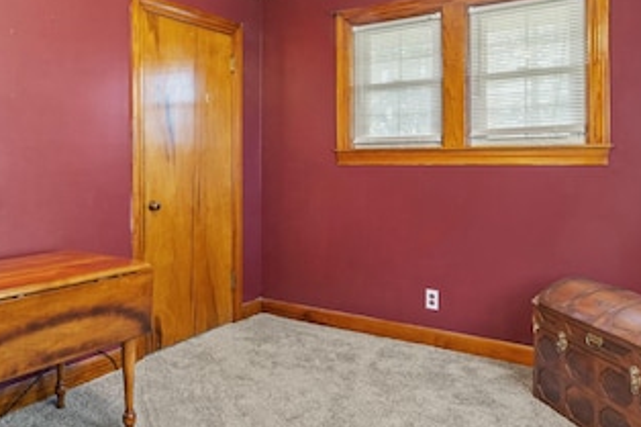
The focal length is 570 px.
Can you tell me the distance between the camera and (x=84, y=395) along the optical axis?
2612mm

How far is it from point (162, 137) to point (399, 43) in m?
1.54

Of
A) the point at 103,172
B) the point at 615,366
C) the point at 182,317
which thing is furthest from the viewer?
the point at 182,317

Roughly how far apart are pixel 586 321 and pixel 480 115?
1.28 m

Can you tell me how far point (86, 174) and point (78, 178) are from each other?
5 centimetres

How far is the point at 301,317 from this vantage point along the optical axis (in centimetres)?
394

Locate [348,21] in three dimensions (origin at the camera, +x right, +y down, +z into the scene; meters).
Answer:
(0.16, -1.24, 3.61)

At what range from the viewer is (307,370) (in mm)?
3023

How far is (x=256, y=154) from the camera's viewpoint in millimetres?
3973

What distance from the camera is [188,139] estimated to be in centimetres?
337

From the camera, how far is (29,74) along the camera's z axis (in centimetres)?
243

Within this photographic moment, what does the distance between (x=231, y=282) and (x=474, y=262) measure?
5.01ft

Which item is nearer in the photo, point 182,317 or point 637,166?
point 637,166

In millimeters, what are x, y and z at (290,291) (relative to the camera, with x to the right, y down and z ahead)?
(-226, 520, 3987)

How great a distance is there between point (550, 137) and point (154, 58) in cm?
218

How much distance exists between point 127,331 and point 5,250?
72 cm

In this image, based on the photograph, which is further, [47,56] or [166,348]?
[166,348]

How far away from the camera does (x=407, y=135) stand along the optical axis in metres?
3.50

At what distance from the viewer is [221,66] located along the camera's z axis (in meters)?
3.59

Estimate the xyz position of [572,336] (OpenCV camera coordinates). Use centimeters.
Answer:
(101, 49, 253)

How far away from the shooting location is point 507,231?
323cm

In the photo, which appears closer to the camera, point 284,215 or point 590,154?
point 590,154

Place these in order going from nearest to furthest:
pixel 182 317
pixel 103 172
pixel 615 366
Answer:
pixel 615 366 < pixel 103 172 < pixel 182 317
